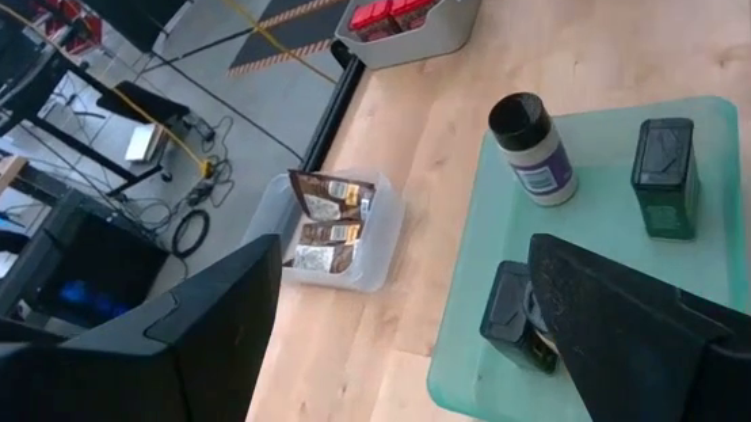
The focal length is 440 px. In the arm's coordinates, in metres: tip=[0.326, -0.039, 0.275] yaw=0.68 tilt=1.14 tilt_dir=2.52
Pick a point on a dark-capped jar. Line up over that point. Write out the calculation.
Dark-capped jar: pixel (530, 148)
Going straight down, the gripper lands: below the picture
Error right in the picture ≈ 0.032 m
Error up in the picture ≈ 0.191 m
Picture right, in the arm's axes = (cos(yaw), sin(yaw)) = (cos(0.68), sin(0.68)) = (0.778, 0.629)
Picture up, in the arm's axes = (-sin(yaw), cos(yaw)) = (-0.629, 0.778)
Move = error right × picture right + error up × picture up = 0.032 × (0.778, 0.629) + 0.191 × (-0.629, 0.778) = (-0.095, 0.169) m
New position = tip + move = (0.326, -0.039) + (-0.095, 0.169) = (0.231, 0.130) m
Length of the move = √((-0.095)² + 0.169²) = 0.194 m
Lined up before moving (within 0.02 m)? 0.194 ≥ 0.02, so no
